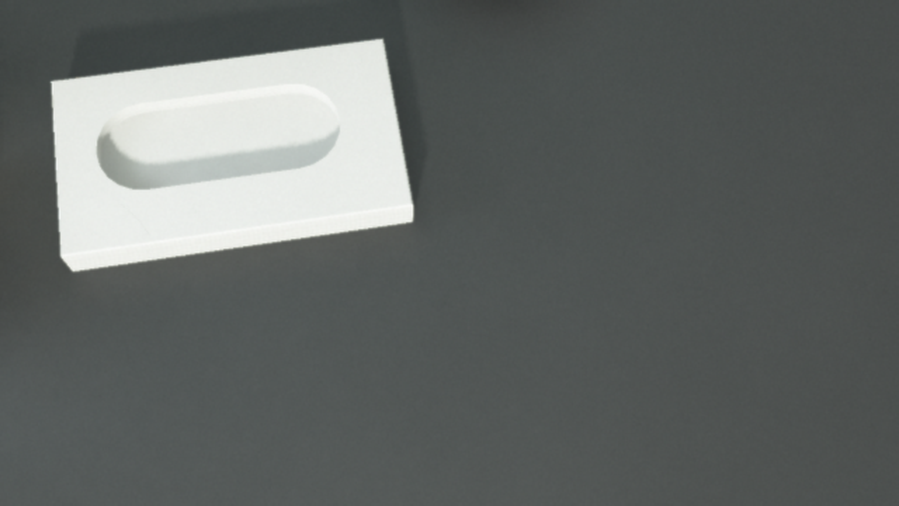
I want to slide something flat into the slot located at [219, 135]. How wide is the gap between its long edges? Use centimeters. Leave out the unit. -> 3.2
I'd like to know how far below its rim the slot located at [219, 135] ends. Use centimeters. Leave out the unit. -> 0.6
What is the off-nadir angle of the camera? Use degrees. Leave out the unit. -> 21
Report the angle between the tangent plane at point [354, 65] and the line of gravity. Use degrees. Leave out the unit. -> 90
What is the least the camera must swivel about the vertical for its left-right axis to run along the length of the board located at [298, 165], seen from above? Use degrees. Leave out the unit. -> 10
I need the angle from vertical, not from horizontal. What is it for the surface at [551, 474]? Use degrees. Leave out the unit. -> 90
